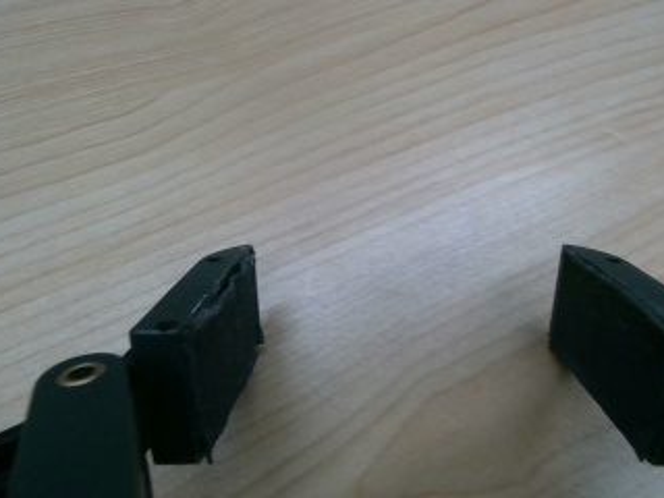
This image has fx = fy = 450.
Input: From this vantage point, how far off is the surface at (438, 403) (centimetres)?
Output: Its depth is about 9.7 cm.
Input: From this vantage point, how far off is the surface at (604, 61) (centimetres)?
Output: Its depth is about 14.8 cm.
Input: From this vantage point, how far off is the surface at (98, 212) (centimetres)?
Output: Its depth is about 12.8 cm.
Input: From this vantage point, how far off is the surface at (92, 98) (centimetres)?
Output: Its depth is about 15.2 cm.
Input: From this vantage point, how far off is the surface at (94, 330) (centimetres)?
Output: Its depth is about 11.1 cm.
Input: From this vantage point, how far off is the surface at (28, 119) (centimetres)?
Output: Its depth is about 14.8 cm.
